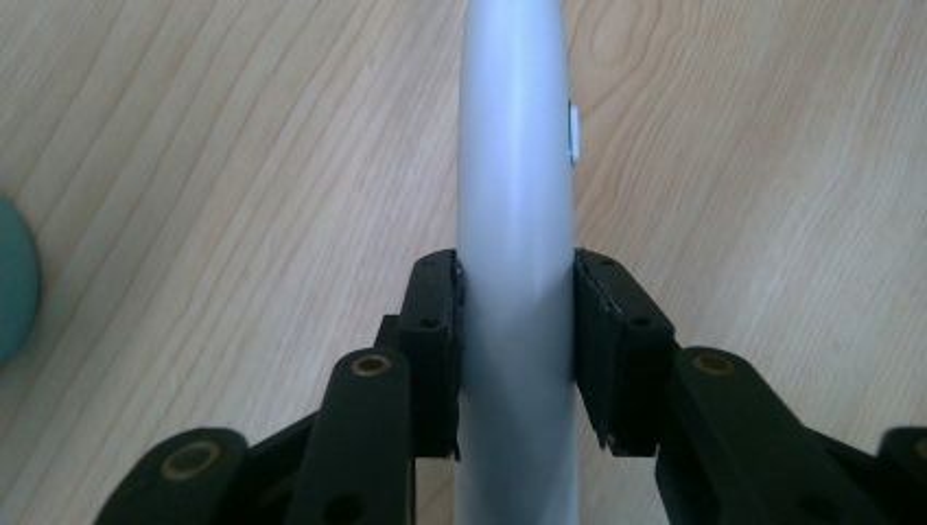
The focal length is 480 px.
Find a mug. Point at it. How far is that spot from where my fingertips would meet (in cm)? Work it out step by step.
Where the fingertips would meet: at (506, 271), depth ~ 11.2 cm
Mug: at (18, 281), depth ~ 12.0 cm
Forward = object depth - fingertip depth = 12.0 - 11.2 = 0.8 cm
Right of the fingertips ~ -12.3 cm
Down from the fingertips ~ 0.3 cm
Distance = sqrt(forward**2 + right**2 + down**2) = sqrt(0.8**2 + (-12.3)**2 + 0.3**2) = 12.3 cm
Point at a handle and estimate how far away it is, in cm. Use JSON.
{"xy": [517, 239], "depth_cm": 8.9}
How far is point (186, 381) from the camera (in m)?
0.128
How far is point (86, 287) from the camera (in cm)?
12.9
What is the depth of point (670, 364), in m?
0.074
